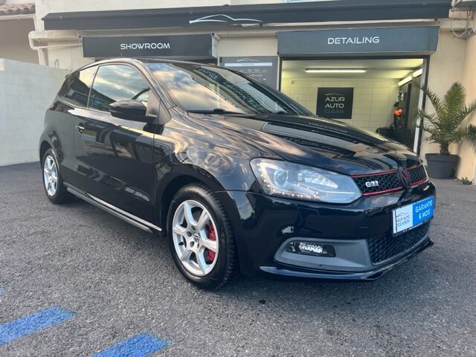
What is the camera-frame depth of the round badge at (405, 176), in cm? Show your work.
Edge pixels: (402, 167), (407, 188)
True size across the view ≈ 11.6 cm
Apparent size = √((407 − 402)² + (188 − 167)²) = 22 px
Focal length ≈ 360 px
Depth = focal length × true size / apparent size = 360 × 11.6 / 22 = 189.8 cm
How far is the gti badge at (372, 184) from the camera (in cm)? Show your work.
Edge pixels: (365, 184), (378, 183)
True size across the view ≈ 6.5 cm
Apparent size = √((378 − 365)² + (184 − 183)²) = 13 px
Depth = focal length × true size / apparent size = 360 × 6.5 / 13 = 180.0 cm
